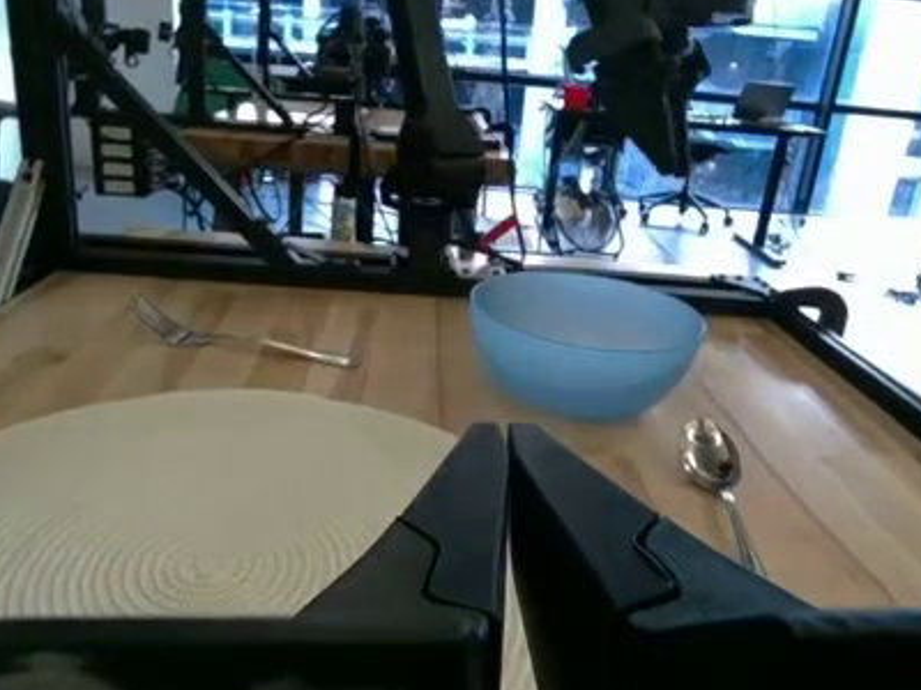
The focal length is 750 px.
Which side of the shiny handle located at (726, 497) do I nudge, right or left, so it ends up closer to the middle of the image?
right
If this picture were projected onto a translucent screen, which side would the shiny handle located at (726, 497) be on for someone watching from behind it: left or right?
left
